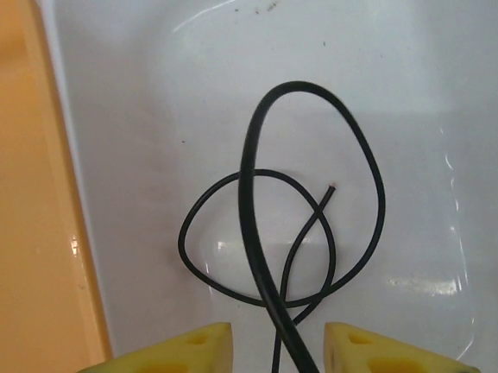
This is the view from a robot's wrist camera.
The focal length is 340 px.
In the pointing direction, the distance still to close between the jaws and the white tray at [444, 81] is 3.7 in.
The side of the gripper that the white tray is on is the right.
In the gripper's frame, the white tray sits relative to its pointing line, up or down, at 2.3 in up.
